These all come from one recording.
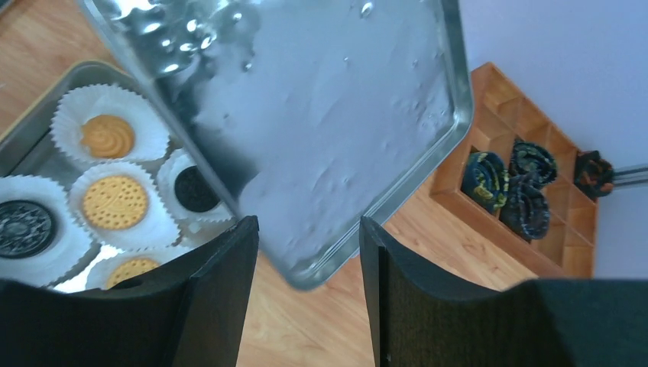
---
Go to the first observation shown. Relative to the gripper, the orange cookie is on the left.
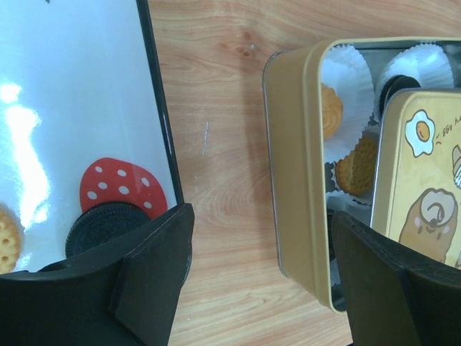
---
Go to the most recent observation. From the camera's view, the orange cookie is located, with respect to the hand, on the right.
